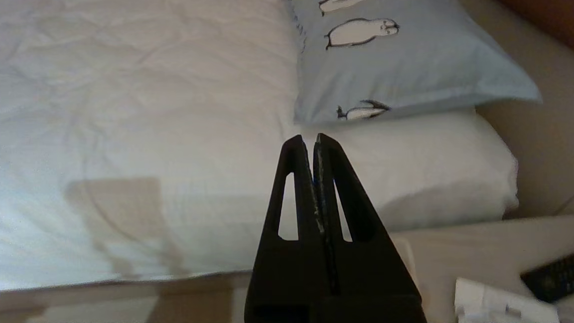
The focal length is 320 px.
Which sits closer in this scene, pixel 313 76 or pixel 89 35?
pixel 313 76

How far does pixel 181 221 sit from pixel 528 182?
65.9cm

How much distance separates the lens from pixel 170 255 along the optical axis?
22.31 inches

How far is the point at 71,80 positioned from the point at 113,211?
12.25 inches

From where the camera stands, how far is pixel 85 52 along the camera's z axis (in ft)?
2.28

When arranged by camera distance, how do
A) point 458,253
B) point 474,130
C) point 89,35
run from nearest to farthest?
point 458,253 < point 474,130 < point 89,35

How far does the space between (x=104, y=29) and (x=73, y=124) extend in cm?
33.9

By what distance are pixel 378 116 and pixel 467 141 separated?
0.18 m

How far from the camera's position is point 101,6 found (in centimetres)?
84.7

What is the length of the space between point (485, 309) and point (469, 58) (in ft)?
1.20

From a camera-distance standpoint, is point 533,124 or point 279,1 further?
point 279,1

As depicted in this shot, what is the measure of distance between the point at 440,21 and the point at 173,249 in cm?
58.3

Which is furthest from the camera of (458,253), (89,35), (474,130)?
(89,35)

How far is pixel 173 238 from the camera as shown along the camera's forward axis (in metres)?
0.54

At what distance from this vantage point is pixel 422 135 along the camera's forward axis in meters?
0.56

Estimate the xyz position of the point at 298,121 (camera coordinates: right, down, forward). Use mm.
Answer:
(18, -62, 503)

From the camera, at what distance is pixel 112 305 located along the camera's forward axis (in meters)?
0.83

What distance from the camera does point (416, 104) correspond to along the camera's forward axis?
0.51 m

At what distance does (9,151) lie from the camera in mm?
511

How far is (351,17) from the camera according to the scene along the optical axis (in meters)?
0.55

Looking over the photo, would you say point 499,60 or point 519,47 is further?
point 519,47

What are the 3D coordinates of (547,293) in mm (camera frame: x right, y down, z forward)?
(365, 185, 445)

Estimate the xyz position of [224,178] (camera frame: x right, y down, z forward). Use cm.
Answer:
(-9.9, 2.7, 50.7)
